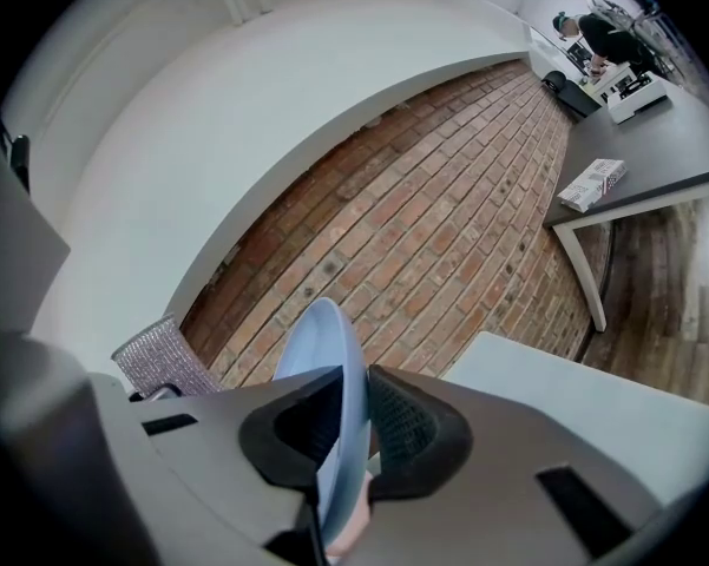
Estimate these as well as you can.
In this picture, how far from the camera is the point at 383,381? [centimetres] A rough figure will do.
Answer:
9 centimetres
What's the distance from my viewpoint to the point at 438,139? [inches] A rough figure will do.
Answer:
18 inches
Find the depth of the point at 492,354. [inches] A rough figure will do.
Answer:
14 inches
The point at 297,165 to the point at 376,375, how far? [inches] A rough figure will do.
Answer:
19 inches
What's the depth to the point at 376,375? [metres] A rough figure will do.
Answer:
0.10 metres
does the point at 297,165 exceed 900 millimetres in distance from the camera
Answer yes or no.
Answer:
no
